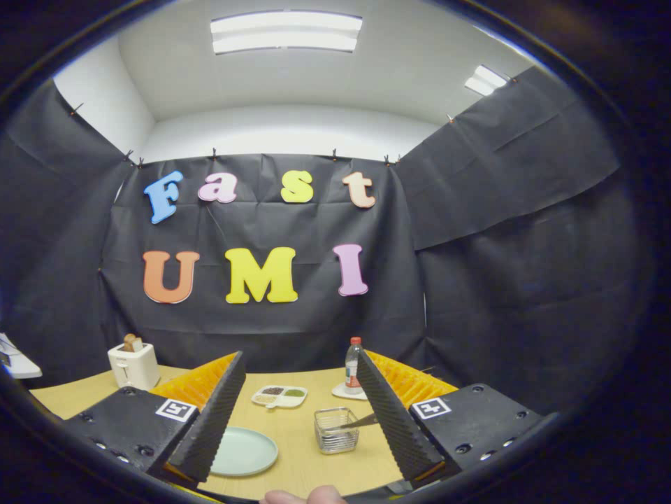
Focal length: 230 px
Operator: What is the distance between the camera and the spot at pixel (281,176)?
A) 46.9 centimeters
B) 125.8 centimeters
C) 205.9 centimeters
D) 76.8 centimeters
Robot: B
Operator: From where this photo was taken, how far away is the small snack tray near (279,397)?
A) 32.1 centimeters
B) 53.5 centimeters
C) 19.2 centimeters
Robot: B
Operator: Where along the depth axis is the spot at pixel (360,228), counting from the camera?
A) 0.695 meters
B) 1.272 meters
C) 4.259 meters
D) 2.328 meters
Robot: B
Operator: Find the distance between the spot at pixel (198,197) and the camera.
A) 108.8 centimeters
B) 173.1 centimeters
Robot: A
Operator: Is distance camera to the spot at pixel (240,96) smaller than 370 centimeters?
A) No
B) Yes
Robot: B
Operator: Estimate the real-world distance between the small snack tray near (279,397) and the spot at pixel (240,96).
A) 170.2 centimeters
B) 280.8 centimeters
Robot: B
